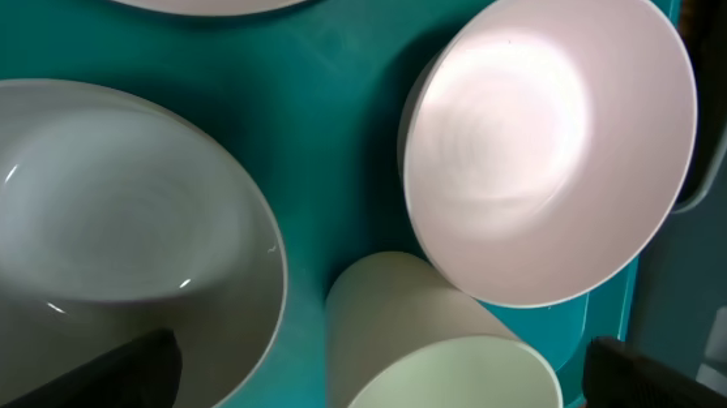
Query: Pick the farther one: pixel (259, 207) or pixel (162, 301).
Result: pixel (162, 301)
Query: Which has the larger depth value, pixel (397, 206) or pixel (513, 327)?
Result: pixel (513, 327)
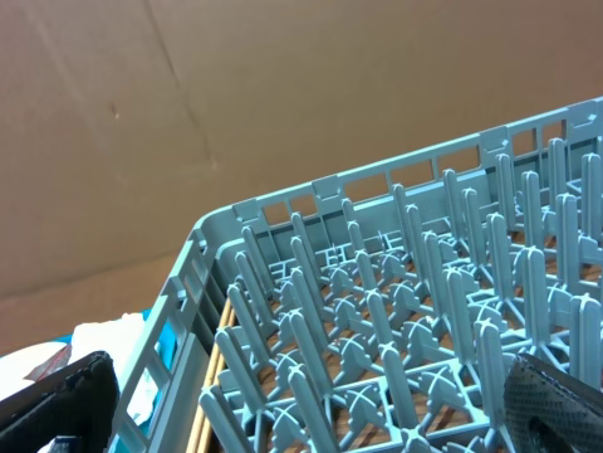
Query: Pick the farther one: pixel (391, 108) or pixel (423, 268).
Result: pixel (391, 108)
